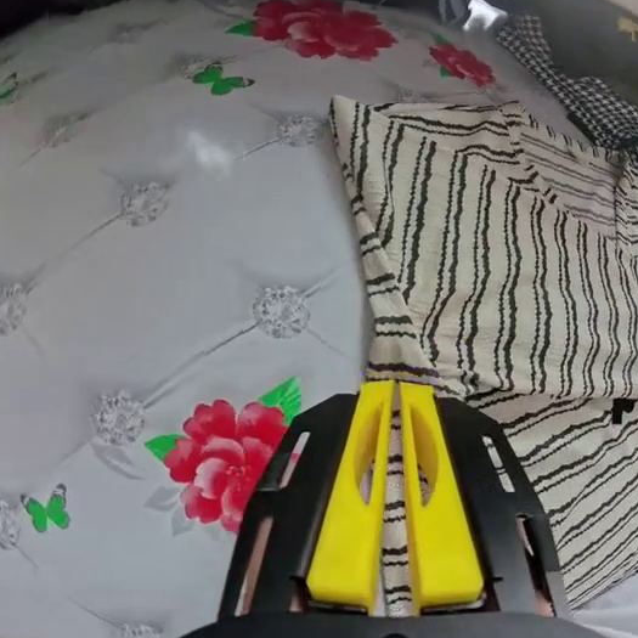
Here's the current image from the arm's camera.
Distance of the shirt near (532, 278) from the lens?
228 mm
Pixel (570, 464) closer than pixel (357, 546)?
no
Let me know the depth of the quilted white bed near (120, 278).
198 mm
